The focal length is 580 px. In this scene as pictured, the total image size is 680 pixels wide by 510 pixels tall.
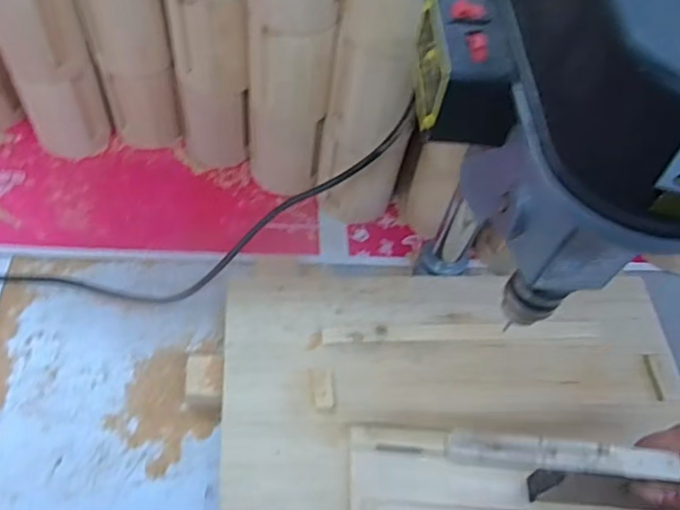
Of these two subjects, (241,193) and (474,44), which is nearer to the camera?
(474,44)

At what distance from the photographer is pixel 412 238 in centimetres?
60.7

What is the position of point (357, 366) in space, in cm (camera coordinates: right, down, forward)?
(1.4, 9.4, 48.1)

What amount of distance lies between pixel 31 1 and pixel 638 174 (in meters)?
0.47

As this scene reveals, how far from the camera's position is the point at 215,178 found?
2.058 ft

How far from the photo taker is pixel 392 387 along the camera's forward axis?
0.48 m

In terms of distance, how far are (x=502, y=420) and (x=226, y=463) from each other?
0.743ft

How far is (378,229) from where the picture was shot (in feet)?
2.00

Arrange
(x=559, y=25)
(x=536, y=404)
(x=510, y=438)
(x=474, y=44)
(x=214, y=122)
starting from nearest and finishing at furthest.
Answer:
(x=559, y=25)
(x=474, y=44)
(x=510, y=438)
(x=536, y=404)
(x=214, y=122)

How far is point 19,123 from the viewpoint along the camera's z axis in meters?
0.62

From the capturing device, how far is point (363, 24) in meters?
0.45

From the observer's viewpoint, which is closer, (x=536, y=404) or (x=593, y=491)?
(x=593, y=491)

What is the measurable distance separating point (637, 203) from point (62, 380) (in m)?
0.45

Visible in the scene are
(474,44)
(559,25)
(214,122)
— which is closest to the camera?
(559,25)

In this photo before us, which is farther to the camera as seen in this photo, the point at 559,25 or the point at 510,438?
the point at 510,438

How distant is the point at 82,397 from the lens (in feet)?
1.54

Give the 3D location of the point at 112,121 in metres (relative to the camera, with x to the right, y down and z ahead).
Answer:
(-0.252, -0.146, 0.628)

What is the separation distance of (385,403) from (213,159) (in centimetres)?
33.2

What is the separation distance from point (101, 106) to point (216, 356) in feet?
1.01

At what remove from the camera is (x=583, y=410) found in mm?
488

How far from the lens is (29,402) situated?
0.46 m

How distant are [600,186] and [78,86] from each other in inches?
19.56

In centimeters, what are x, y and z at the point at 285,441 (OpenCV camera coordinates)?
(-4.3, 14.6, 44.0)
